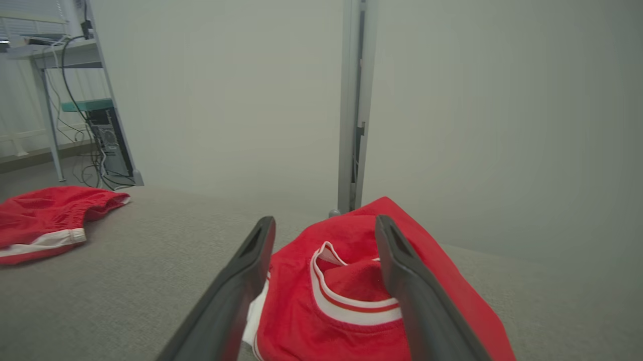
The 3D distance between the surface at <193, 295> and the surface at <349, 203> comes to 522 millimeters.
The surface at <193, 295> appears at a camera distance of 254 millimeters.
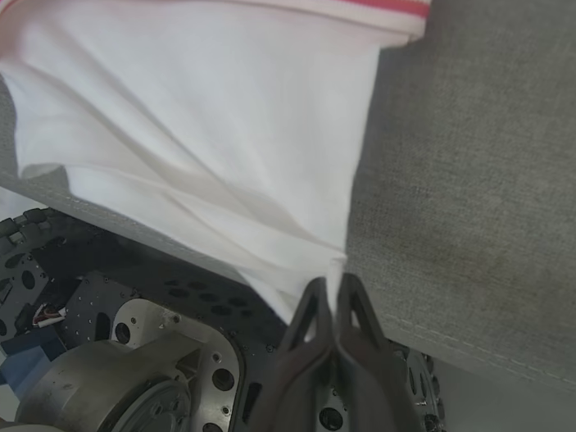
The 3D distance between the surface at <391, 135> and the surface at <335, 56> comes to 31 millimeters.
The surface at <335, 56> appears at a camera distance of 131 millimeters.
